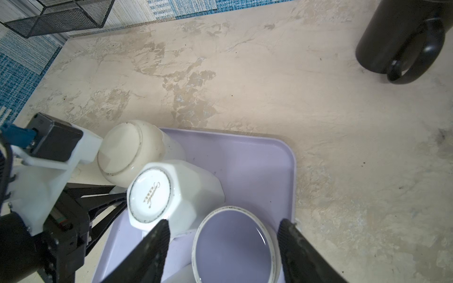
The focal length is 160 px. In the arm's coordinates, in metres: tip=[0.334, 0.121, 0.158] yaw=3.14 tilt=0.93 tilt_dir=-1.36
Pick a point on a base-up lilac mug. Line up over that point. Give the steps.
Base-up lilac mug: at (233, 247)
Going straight down, the gripper lands at: (239, 226)
Gap right in the image ≈ -0.006 m
Gap up in the image ≈ -0.015 m
Image right, in the arm's axes = (cos(yaw), sin(yaw)) = (cos(3.14), sin(3.14)) = (-1.000, 0.002)
Image up, in the arm's axes = (-sin(yaw), cos(yaw)) = (-0.002, -1.000)
Move = gap right * image right + gap up * image up = -0.006 * (-1.000, 0.002) + (-0.015) * (-0.002, -1.000) = (0.006, 0.015) m
Goal = tip + move = (0.334, 0.121) + (0.006, 0.015) = (0.340, 0.136) m
Length of the move = sqrt(0.006^2 + 0.015^2) = 0.016 m
Lined up already (within 0.02 m)? 0.016 < 0.02, so yes
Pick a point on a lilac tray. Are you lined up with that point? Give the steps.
Lilac tray: at (257, 166)
Going straight down, the gripper lands at: (239, 226)
Gap right in the image ≈ 0.017 m
Gap up in the image ≈ 0.073 m
Image right, in the arm's axes = (cos(yaw), sin(yaw)) = (cos(3.14), sin(3.14)) = (-1.000, 0.002)
Image up, in the arm's axes = (-sin(yaw), cos(yaw)) = (-0.002, -1.000)
Move = gap right * image right + gap up * image up = 0.017 * (-1.000, 0.002) + 0.073 * (-0.002, -1.000) = (-0.017, -0.073) m
Goal = tip + move = (0.334, 0.121) + (-0.017, -0.073) = (0.317, 0.048) m
Length of the move = sqrt((-0.017)^2 + (-0.073)^2) = 0.075 m
Lined up (within 0.02 m)? 0.075 >= 0.02, so no
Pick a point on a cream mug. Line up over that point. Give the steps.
Cream mug: at (127, 151)
Going straight down, the gripper lands at: (239, 226)
Gap right in the image ≈ -0.132 m
Gap up in the image ≈ 0.077 m
Image right, in the arm's axes = (cos(yaw), sin(yaw)) = (cos(3.14), sin(3.14)) = (-1.000, 0.002)
Image up, in the arm's axes = (-sin(yaw), cos(yaw)) = (-0.002, -1.000)
Move = gap right * image right + gap up * image up = -0.132 * (-1.000, 0.002) + 0.077 * (-0.002, -1.000) = (0.132, -0.077) m
Goal = tip + move = (0.334, 0.121) + (0.132, -0.077) = (0.466, 0.044) m
Length of the move = sqrt(0.132^2 + (-0.077)^2) = 0.153 m
Lined up already (within 0.02 m)? 0.153 >= 0.02, so no
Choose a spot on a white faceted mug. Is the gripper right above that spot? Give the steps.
White faceted mug: at (171, 193)
Going straight down, the gripper lands at: (239, 226)
Gap right in the image ≈ -0.054 m
Gap up in the image ≈ 0.026 m
Image right, in the arm's axes = (cos(yaw), sin(yaw)) = (cos(3.14), sin(3.14)) = (-1.000, 0.002)
Image up, in the arm's axes = (-sin(yaw), cos(yaw)) = (-0.002, -1.000)
Move = gap right * image right + gap up * image up = -0.054 * (-1.000, 0.002) + 0.026 * (-0.002, -1.000) = (0.054, -0.026) m
Goal = tip + move = (0.334, 0.121) + (0.054, -0.026) = (0.388, 0.095) m
Length of the move = sqrt(0.054^2 + (-0.026)^2) = 0.060 m
Lined up (within 0.02 m)? 0.060 >= 0.02, so no
